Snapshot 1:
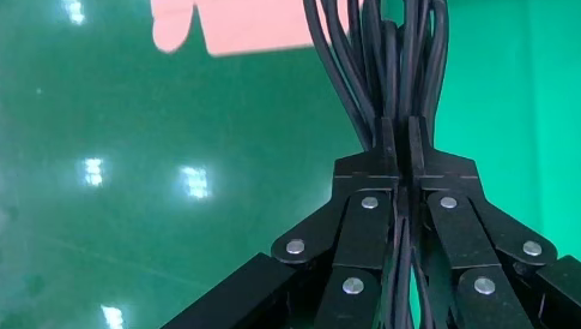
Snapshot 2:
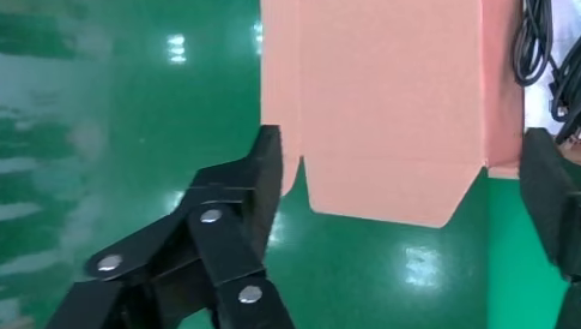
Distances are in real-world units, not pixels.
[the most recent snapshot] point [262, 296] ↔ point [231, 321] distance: 0.007m
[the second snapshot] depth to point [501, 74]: 0.338m
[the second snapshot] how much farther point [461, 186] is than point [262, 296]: 0.255m
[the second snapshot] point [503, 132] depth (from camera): 0.342m
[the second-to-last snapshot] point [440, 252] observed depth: 0.108m
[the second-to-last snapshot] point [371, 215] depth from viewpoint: 0.117m
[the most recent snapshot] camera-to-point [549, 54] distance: 0.325m
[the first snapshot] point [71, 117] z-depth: 0.614m
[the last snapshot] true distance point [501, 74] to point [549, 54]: 0.034m
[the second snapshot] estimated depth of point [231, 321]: 0.091m
